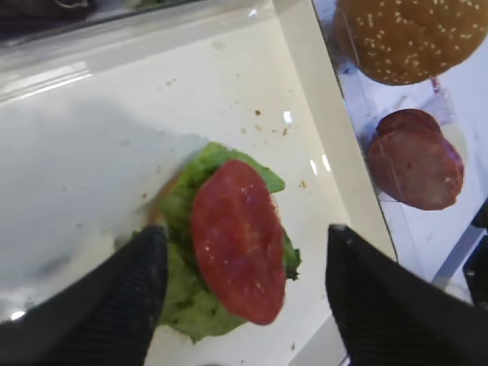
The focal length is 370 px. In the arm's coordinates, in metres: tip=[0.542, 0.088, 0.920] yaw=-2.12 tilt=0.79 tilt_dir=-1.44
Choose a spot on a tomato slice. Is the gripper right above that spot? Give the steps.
Tomato slice: pixel (238, 240)
Spot straight below the gripper: (140, 233)
Gap right in the image ≈ 0.031 m
Gap up in the image ≈ -0.002 m
Image right, in the arm's axes = (cos(yaw), sin(yaw)) = (cos(-2.12), sin(-2.12)) = (-0.522, -0.853)
Image up, in the arm's axes = (-sin(yaw), cos(yaw)) = (0.853, -0.522)
Move = gap right × image right + gap up × image up = 0.031 × (-0.522, -0.853) + (-0.002) × (0.853, -0.522) = (-0.018, -0.025) m
New position = tip + move = (0.542, 0.088) + (-0.018, -0.025) = (0.524, 0.063) m
Distance to move = √((-0.018)² + (-0.025)²) = 0.031 m
Lined up (within 0.02 m)? 0.031 ≥ 0.02, so no
